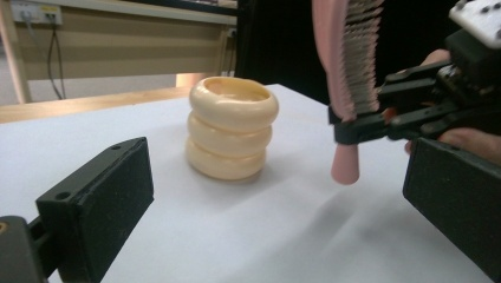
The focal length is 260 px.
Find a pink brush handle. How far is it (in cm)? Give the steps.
Position in the image: (345, 171)
Edge pixels: (332, 164), (358, 164)
Apparent size = 358 − 332 = 26 px
Actual size ≈ 2.5 cm
Distance from the camera = focal length × actual size ÷ apparent size = 260 × 2.5 ÷ 26 = 25.0 cm
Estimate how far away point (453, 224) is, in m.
0.076
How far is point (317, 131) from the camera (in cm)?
47.5
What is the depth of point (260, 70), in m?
1.445
